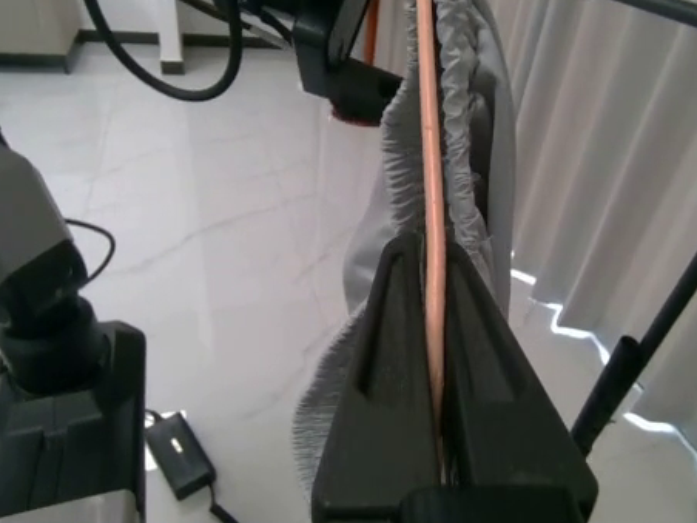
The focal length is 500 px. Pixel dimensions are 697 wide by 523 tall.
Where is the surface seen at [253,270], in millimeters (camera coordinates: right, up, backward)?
(-364, -37, -1952)

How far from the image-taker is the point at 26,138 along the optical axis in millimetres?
2606

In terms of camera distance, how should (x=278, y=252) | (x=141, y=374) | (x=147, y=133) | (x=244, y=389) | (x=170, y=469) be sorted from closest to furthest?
1. (x=141, y=374)
2. (x=170, y=469)
3. (x=244, y=389)
4. (x=278, y=252)
5. (x=147, y=133)

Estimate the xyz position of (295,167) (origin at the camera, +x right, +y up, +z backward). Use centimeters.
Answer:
(-27.5, 49.0, -261.9)

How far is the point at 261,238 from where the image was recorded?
211.5 cm

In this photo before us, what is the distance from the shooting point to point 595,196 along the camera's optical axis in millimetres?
1495

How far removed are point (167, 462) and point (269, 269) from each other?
87.8 cm

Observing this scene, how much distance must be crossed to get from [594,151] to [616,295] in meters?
0.450

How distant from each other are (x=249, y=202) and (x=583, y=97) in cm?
146.5

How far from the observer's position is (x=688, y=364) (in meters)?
1.239

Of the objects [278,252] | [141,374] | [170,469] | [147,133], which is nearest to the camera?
[141,374]

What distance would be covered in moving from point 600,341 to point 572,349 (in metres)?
0.105

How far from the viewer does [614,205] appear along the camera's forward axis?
55.22 inches

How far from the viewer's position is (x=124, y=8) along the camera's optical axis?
11.787ft

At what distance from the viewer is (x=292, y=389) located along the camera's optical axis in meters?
1.531

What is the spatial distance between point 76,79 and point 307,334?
2687 mm

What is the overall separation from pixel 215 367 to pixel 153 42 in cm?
314.5

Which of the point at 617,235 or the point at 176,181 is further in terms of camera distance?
the point at 176,181

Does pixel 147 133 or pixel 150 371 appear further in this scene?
pixel 147 133

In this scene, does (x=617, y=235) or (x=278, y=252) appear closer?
(x=617, y=235)

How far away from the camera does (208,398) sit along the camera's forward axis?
1475mm

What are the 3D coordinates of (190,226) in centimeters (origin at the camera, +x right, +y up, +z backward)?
(-66.3, 14.9, -213.6)

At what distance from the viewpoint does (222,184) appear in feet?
7.991
